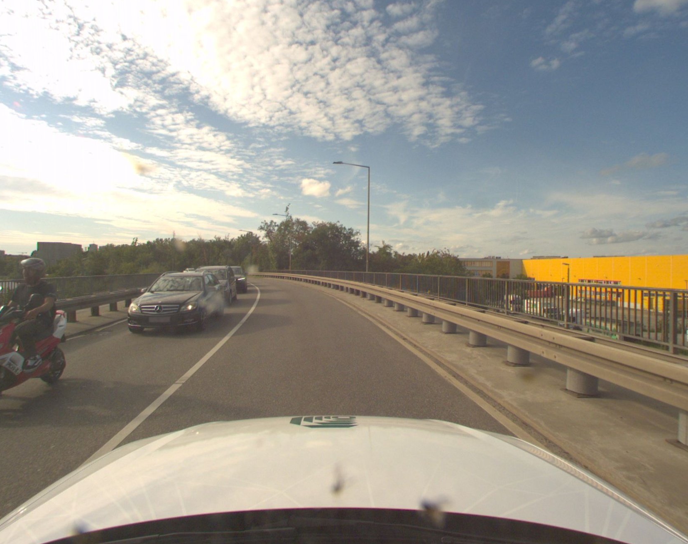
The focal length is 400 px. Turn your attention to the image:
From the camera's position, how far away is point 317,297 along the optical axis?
63.4 ft

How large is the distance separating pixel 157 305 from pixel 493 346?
716cm

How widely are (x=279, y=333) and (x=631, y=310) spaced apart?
6736 millimetres

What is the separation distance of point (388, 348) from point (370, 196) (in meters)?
22.5

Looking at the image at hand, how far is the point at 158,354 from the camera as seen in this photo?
23.4ft

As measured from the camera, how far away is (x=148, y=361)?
6.61 metres

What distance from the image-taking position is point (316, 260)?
59.5m

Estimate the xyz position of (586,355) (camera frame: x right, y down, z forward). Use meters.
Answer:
(2.30, 0.79, 4.03)

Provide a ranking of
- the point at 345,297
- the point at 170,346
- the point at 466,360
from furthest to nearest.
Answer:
1. the point at 345,297
2. the point at 170,346
3. the point at 466,360

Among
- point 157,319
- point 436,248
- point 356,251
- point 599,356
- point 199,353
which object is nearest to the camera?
point 599,356

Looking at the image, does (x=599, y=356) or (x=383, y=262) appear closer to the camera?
(x=599, y=356)

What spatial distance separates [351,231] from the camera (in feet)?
194

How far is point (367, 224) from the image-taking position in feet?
94.3

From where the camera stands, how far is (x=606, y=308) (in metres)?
7.84

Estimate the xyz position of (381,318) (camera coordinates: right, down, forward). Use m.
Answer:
(1.01, 1.23, 11.09)

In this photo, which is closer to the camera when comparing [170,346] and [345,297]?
[170,346]

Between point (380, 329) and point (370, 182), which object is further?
point (370, 182)

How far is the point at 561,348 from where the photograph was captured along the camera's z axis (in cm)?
442

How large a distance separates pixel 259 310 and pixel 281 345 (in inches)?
255

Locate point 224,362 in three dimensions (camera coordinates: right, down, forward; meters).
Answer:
(-1.93, 1.43, 6.38)

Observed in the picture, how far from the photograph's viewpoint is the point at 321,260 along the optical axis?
56.1 m

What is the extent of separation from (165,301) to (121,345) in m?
1.41

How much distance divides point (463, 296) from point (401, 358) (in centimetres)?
840
